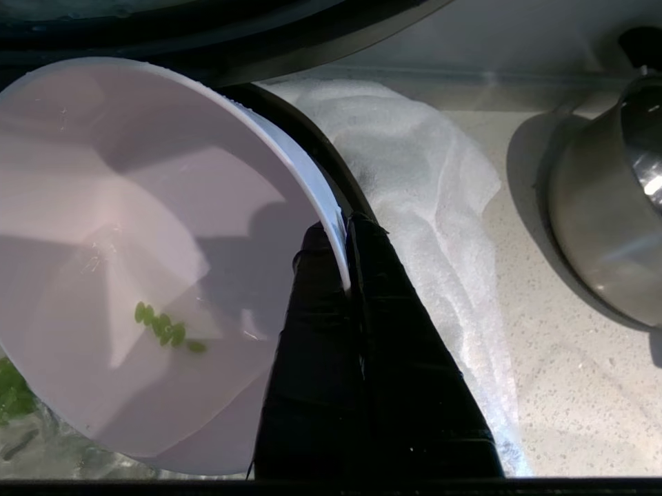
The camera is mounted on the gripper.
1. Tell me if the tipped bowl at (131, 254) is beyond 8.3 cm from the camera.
yes
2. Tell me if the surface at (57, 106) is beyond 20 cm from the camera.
no
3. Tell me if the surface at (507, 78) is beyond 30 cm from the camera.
yes
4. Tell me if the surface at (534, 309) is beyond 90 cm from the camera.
no
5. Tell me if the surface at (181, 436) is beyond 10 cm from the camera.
yes
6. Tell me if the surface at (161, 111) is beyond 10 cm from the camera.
yes
